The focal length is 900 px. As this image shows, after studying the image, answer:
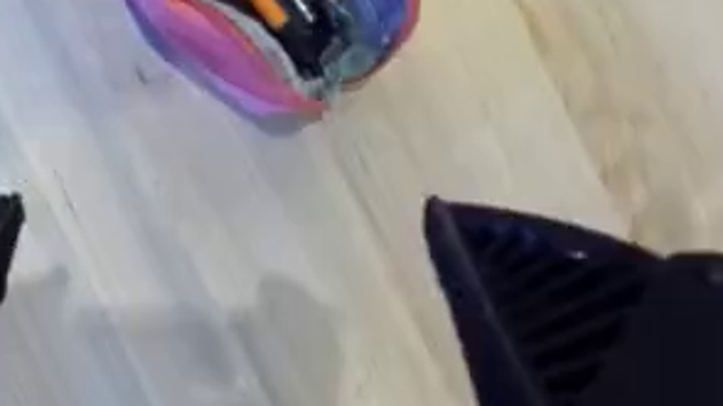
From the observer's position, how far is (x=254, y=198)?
1.566 ft

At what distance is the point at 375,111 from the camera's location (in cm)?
50.0

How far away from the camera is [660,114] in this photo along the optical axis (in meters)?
0.557

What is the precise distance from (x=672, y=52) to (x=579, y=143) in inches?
3.26

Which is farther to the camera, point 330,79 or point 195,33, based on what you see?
point 330,79

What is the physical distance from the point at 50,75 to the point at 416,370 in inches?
9.90

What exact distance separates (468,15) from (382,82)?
6.5 cm

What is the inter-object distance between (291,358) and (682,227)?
243 millimetres

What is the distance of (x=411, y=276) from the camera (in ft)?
1.659

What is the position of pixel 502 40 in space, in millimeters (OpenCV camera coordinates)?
(79, -93, 525)

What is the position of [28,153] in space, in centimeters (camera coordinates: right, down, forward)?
(-16.9, -2.4, 43.8)

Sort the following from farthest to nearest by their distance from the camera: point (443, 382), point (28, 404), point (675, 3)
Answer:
point (675, 3) → point (443, 382) → point (28, 404)

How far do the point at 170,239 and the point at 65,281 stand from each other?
58 millimetres

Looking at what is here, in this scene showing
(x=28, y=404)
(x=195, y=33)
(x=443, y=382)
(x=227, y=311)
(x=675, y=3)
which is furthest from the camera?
(x=675, y=3)

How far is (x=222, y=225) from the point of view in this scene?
0.472m

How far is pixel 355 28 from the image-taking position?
459 millimetres

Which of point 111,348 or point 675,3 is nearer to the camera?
point 111,348

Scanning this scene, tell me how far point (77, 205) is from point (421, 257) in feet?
0.618

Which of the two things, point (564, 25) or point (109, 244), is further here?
point (564, 25)

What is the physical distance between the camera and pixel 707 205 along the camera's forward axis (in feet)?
1.857

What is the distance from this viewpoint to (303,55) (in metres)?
0.445

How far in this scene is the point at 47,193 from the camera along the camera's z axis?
442 mm

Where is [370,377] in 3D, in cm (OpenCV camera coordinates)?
(0.3, 9.3, 49.8)
